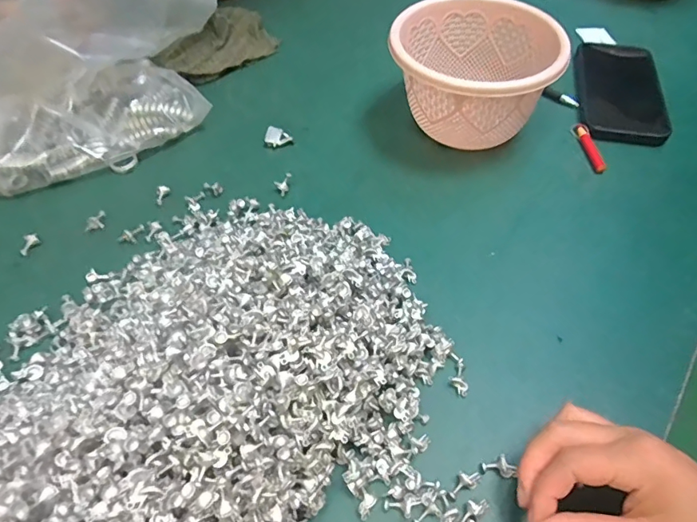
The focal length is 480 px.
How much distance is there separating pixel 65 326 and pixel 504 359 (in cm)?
29.3

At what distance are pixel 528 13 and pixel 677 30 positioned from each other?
0.263m

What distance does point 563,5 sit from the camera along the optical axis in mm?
556

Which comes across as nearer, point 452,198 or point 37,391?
point 37,391

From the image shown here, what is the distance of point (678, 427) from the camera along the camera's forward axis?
2.948 ft

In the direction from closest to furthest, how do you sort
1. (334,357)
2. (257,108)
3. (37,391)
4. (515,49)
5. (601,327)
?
(334,357), (37,391), (601,327), (515,49), (257,108)

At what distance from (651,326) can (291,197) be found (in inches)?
11.57

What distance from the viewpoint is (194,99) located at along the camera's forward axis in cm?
44.7

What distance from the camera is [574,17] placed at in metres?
0.540

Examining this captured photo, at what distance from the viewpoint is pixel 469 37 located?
44.4cm

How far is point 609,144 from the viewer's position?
42.1 cm

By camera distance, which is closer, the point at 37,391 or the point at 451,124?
the point at 37,391

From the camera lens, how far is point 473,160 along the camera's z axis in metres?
0.414

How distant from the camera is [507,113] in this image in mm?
373

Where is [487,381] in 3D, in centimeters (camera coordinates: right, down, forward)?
(9.2, 7.8, 30.3)

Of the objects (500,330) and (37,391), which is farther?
(500,330)

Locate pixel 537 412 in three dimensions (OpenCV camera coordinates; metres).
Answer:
(0.121, 0.095, 0.289)

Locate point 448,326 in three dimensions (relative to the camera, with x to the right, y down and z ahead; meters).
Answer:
(0.071, 0.045, 0.325)

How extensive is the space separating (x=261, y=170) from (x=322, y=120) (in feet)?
0.285

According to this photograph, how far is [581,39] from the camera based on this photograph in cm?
52.1

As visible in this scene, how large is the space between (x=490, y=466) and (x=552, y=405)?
0.060 metres

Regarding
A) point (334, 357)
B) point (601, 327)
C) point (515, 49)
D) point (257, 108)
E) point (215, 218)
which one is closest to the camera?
point (334, 357)

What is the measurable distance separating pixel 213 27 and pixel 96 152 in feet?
0.599
